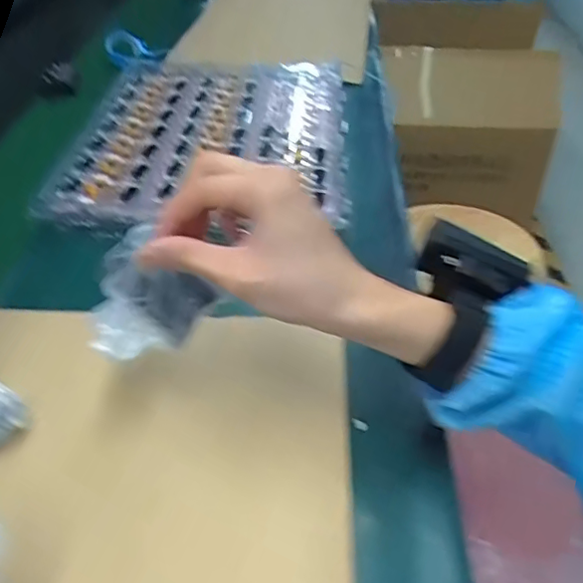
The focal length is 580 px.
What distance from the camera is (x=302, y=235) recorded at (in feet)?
1.06

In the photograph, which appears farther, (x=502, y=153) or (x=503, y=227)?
(x=502, y=153)

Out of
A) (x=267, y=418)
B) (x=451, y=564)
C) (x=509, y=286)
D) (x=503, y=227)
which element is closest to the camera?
(x=451, y=564)

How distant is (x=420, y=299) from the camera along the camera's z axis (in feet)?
1.11

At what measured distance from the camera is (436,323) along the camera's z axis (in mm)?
335

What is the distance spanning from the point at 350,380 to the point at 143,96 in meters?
0.53

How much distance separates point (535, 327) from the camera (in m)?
0.33

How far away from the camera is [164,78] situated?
798mm

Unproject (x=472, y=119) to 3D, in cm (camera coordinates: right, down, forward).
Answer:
(37.4, -35.6, 120.5)

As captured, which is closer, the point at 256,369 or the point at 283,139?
the point at 256,369

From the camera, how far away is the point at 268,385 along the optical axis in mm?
431

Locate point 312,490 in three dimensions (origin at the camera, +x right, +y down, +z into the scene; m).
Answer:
(0.014, 0.134, 0.392)

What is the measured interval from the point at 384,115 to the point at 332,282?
1.572 ft

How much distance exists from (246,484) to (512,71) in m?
1.06

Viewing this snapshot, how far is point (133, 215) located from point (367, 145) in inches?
11.10

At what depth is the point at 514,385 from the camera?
325 mm

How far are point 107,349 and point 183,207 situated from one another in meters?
0.10

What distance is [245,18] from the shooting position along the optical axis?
1183 mm

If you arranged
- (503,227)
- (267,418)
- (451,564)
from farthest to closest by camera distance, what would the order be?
(503,227), (267,418), (451,564)

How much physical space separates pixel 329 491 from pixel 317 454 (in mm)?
26

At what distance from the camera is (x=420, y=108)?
119.6 centimetres

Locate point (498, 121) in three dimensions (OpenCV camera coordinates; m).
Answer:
(0.430, -0.352, 1.205)
